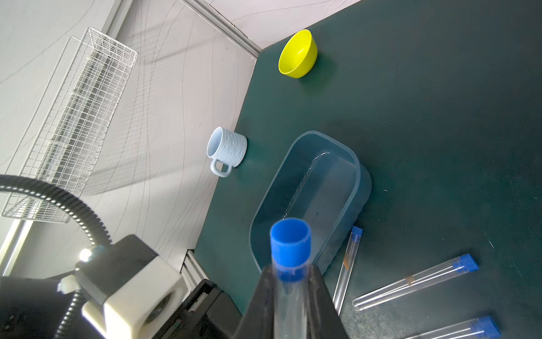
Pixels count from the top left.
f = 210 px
depth offset point (192, 6) relative to point (380, 157) ... 33.0 cm
foreground pick, point (367, 195) vs point (485, 215) ... point (485, 215)
camera range to point (494, 245) ... 20.9 cm
closer one (point (498, 137), point (205, 113)) ... point (498, 137)
